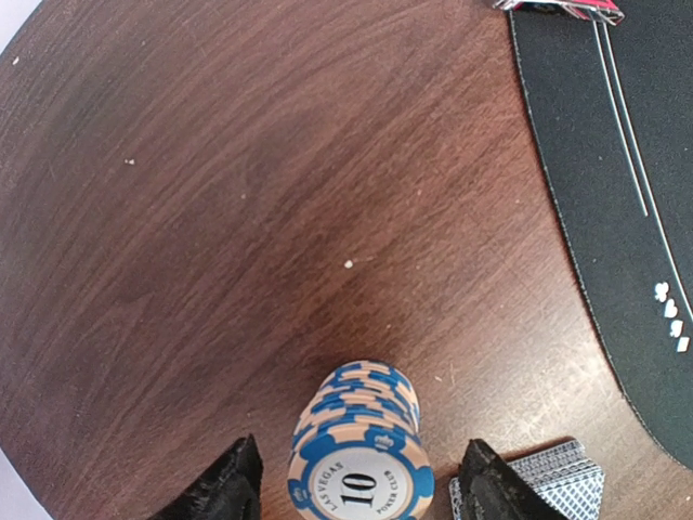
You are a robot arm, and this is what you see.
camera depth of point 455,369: 13.4 centimeters
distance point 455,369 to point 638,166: 12.2 centimeters
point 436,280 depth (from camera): 13.4 centimeters
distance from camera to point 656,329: 12.6 centimeters
